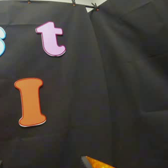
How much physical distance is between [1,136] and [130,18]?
1.198 meters

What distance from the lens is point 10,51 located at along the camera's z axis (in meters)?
0.925

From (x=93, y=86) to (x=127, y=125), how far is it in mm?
380

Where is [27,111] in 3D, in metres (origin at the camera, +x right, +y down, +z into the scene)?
(-0.319, 0.180, 0.882)

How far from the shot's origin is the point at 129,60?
105.8 centimetres

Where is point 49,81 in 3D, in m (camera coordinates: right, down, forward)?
(-0.210, -0.022, 0.991)

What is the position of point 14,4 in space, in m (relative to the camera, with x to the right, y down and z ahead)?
(-0.474, -0.716, 1.029)

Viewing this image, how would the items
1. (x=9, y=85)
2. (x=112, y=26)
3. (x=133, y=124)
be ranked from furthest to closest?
(x=112, y=26)
(x=133, y=124)
(x=9, y=85)

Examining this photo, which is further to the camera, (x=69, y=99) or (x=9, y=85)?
(x=69, y=99)

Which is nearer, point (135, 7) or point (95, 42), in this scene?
point (135, 7)

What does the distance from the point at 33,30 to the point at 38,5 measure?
0.968 feet

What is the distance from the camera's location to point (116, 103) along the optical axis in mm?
1104

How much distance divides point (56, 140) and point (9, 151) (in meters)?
0.292

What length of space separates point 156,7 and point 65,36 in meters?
0.696

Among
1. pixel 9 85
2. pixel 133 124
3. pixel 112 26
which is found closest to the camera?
pixel 9 85

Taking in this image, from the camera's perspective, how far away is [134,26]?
3.355ft

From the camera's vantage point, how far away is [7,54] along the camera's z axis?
91.3 centimetres

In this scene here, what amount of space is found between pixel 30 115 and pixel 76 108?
297mm

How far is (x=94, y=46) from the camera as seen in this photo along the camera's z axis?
47.81 inches

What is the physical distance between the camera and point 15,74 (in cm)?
90.2

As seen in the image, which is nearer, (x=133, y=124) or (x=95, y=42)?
(x=133, y=124)

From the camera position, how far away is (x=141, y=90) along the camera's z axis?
38.94 inches

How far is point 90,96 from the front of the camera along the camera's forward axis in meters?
1.096
